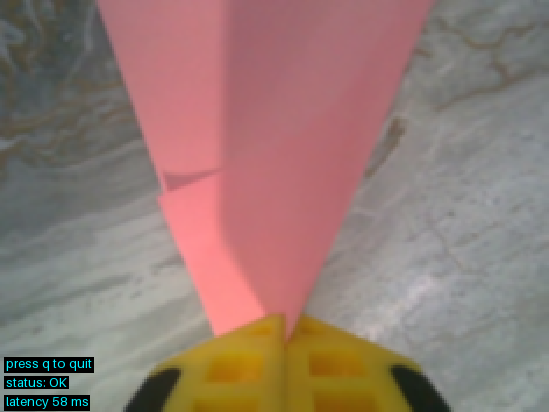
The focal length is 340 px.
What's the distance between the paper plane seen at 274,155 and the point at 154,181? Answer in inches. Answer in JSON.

{"answer_in": 1.5}

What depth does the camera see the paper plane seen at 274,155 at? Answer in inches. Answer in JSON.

{"answer_in": 4.1}

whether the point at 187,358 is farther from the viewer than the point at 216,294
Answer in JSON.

{"answer": false}

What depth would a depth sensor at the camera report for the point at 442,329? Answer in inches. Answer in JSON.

{"answer_in": 4.3}

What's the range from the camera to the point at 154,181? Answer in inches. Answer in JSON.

{"answer_in": 3.9}

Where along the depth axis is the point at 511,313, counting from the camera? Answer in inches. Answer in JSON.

{"answer_in": 4.4}

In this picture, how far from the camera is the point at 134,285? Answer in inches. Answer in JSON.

{"answer_in": 3.8}

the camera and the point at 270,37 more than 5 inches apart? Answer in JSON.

{"answer": false}

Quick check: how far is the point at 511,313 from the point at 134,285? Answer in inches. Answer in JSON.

{"answer_in": 4.8}

